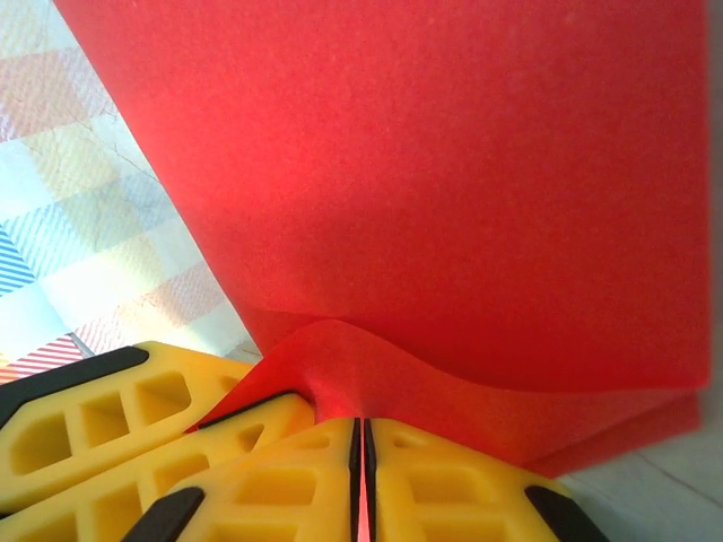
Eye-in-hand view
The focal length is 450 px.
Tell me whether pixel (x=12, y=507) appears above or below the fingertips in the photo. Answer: below
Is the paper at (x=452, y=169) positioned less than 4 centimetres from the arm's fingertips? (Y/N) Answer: N
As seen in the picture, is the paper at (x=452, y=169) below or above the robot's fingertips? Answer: above
